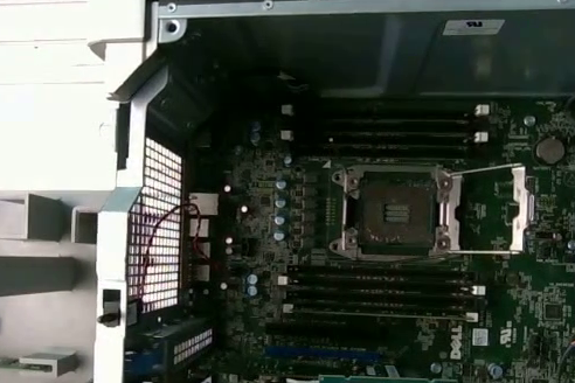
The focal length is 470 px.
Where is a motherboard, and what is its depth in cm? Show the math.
Location: (395, 239)
Edge pixels: (205, 284), (572, 283)
Size in the image = √((572 - 205)² + (284 - 283)²) = 367 px
True size ≈ 28.8 cm
Depth = focal length × true size / size in the image = 470 × 28.8 / 367 = 36.9 cm
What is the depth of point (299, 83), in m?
0.350
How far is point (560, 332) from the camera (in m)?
0.354
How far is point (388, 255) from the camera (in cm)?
36.9
